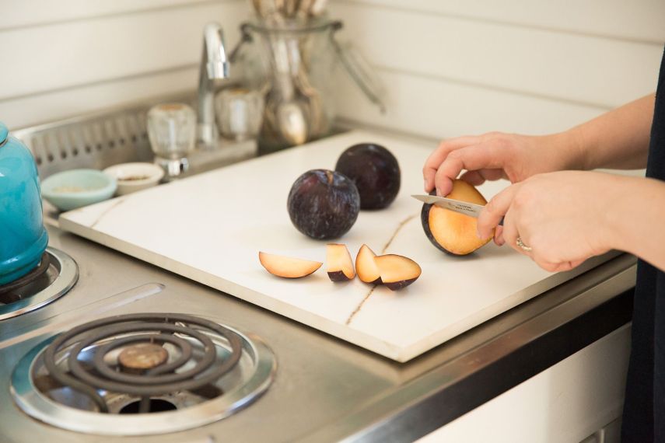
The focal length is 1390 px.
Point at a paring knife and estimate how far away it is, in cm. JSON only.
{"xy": [453, 205], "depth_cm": 132.1}
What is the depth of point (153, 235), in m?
1.38
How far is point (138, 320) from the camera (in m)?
1.23
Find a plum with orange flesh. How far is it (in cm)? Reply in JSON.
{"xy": [453, 222], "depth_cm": 132.4}
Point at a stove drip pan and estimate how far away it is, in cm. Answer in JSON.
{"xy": [141, 374], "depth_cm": 115.0}
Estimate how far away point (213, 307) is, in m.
1.27
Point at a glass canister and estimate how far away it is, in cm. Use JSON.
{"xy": [298, 77], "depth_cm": 171.1}
